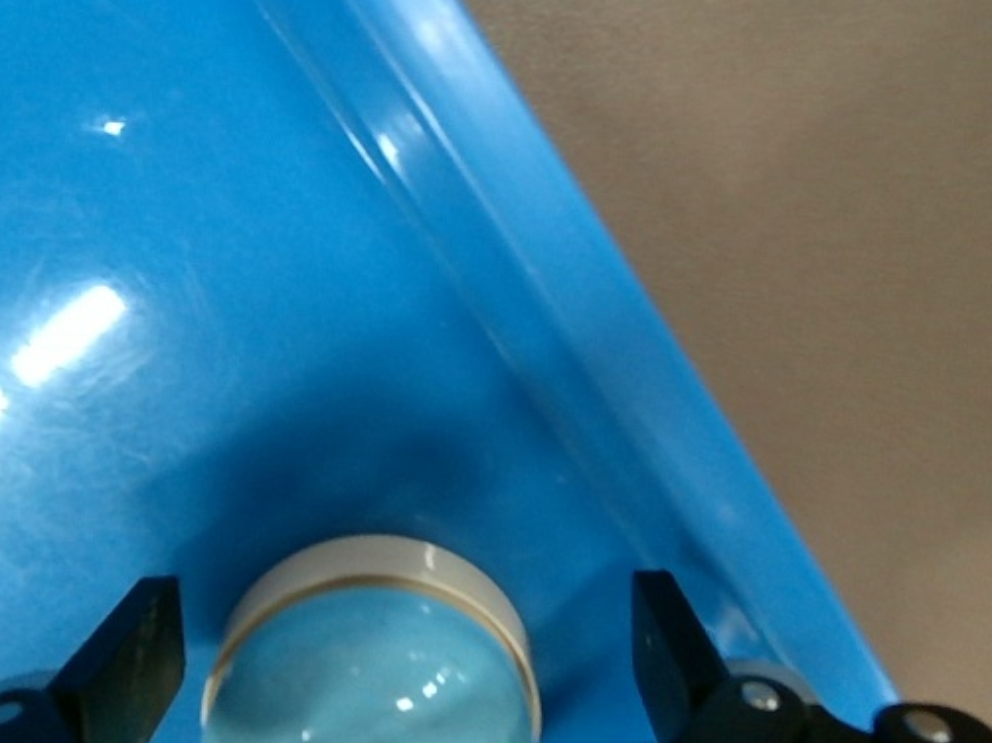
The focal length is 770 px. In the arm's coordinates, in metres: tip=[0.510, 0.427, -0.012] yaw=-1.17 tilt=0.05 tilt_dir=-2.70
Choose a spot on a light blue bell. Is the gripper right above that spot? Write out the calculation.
Light blue bell: at (376, 672)
Where the gripper would land: (407, 587)
Gap right in the image ≈ -0.004 m
Gap up in the image ≈ 0.004 m
Image right, in the arm's axes = (cos(yaw), sin(yaw)) = (cos(-1.17), sin(-1.17)) = (0.390, -0.921)
Image up, in the arm's axes = (-sin(yaw), cos(yaw)) = (0.921, 0.390)
Move = gap right × image right + gap up × image up = -0.004 × (0.390, -0.921) + 0.004 × (0.921, 0.390) = (0.002, 0.005) m
New position = tip + move = (0.510, 0.427) + (0.002, 0.005) = (0.512, 0.432) m
Length of the move = √(0.002² + 0.005²) = 0.005 m
Lined up (within 0.02 m)? 0.005 < 0.02, so yes
